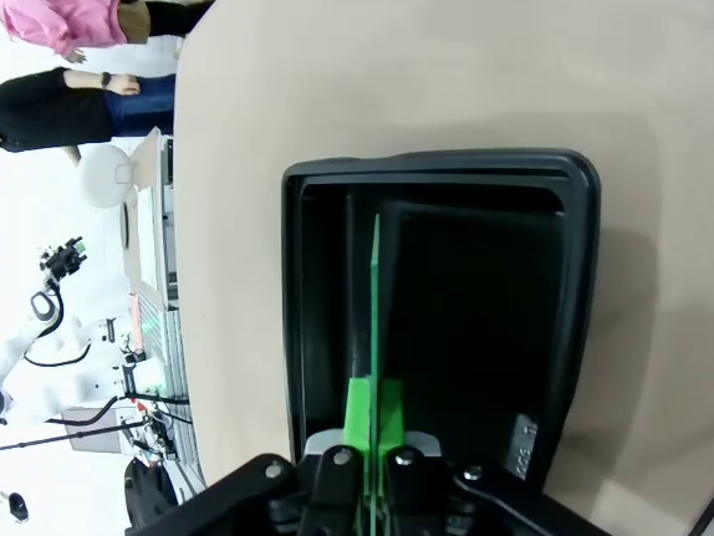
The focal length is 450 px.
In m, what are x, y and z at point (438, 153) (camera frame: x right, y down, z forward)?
(0.023, -0.032, 0.120)

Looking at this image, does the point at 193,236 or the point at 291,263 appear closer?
the point at 291,263

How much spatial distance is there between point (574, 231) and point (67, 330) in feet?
8.06

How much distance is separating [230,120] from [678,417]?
0.35 meters

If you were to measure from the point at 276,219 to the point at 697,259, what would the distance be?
23.6 cm

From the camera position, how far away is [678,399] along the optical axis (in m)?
0.10

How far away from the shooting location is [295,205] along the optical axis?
7.39 inches

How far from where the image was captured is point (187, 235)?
18.47 inches

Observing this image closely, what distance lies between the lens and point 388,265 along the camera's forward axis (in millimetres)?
184

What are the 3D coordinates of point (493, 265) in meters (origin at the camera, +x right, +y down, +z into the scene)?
(0.044, -0.001, 0.140)

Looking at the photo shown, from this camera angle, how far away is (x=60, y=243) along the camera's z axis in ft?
8.06

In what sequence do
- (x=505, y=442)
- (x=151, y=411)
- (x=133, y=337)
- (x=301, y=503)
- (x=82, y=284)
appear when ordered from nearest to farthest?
(x=301, y=503) < (x=505, y=442) < (x=151, y=411) < (x=133, y=337) < (x=82, y=284)

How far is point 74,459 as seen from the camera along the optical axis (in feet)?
7.25

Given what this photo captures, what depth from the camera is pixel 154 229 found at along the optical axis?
1333 mm

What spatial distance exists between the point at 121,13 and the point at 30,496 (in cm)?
285.3

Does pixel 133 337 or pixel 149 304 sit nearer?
pixel 149 304

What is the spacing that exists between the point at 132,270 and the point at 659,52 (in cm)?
210.8

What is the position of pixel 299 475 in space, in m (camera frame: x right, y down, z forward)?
(-0.015, 0.052, 0.102)

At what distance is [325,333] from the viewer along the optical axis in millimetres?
198

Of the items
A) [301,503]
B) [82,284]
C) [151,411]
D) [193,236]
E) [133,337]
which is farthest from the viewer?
[82,284]

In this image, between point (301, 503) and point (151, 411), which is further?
point (151, 411)

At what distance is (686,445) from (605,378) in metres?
0.03

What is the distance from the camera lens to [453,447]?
150 mm
